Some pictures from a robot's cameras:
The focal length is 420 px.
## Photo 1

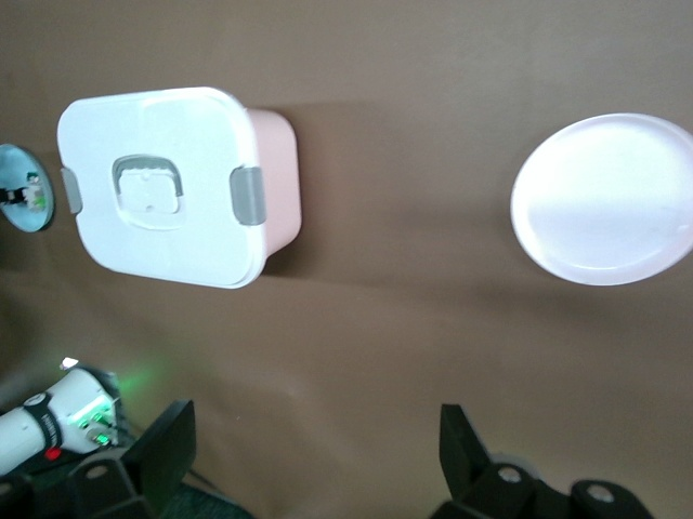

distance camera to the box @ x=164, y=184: 52.1 cm
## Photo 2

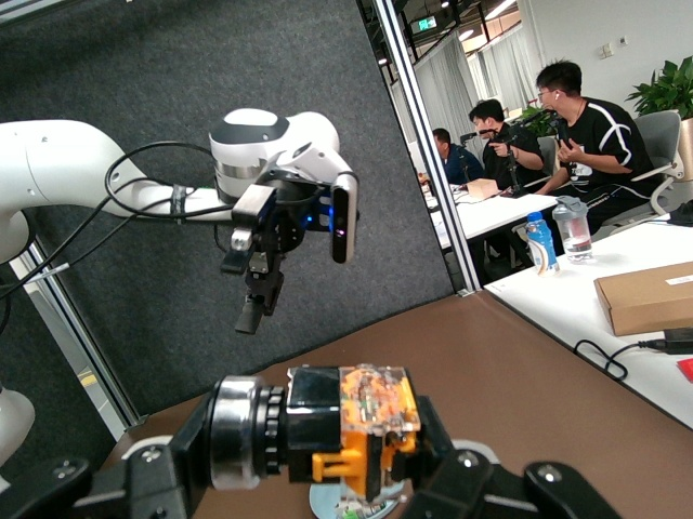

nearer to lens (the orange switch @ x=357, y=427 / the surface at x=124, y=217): The orange switch @ x=357, y=427
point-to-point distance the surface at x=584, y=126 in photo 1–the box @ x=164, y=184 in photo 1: 48.9 cm
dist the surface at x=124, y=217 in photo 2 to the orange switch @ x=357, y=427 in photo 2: 46.8 cm
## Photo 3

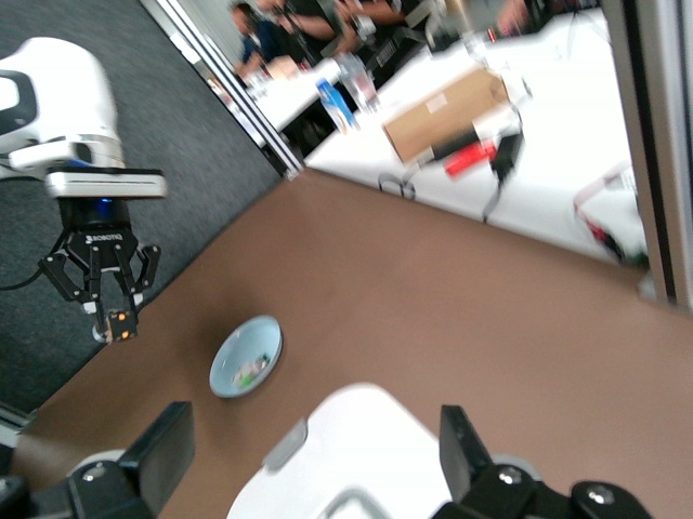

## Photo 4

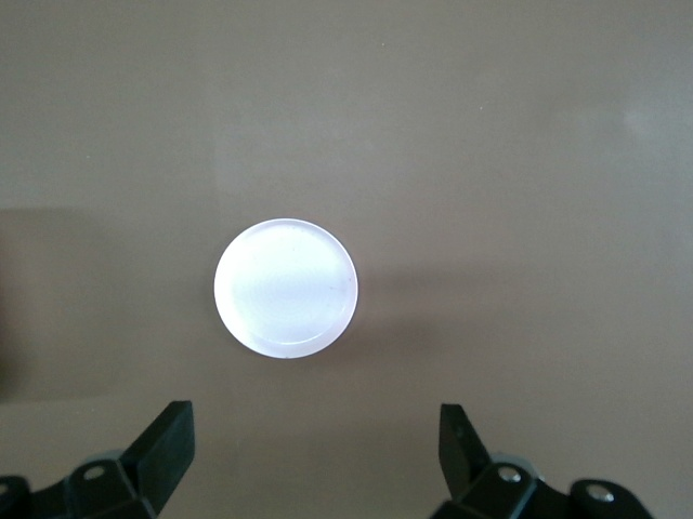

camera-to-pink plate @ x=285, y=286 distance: 55.8 cm
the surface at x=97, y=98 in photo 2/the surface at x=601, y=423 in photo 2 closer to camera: The surface at x=601, y=423 in photo 2
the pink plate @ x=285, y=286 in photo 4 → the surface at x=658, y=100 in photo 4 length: 55.6 cm
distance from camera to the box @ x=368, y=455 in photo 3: 40.9 cm
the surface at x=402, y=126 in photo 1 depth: 53.0 cm
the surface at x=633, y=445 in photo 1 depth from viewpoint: 52.2 cm
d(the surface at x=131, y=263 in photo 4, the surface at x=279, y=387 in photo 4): 25.6 cm
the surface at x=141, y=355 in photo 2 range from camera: 136.5 cm
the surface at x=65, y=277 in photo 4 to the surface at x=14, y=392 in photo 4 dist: 17.6 cm
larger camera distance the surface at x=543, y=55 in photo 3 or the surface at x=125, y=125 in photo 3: The surface at x=125, y=125 in photo 3
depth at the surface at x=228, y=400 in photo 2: 13.1 cm
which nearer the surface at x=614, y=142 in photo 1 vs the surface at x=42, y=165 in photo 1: The surface at x=614, y=142 in photo 1
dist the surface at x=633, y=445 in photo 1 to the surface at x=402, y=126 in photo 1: 49.8 cm
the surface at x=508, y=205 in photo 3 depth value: 78.0 cm
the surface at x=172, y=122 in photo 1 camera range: 48.5 cm
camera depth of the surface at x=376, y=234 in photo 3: 93.8 cm
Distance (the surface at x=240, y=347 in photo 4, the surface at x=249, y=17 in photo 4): 42.5 cm
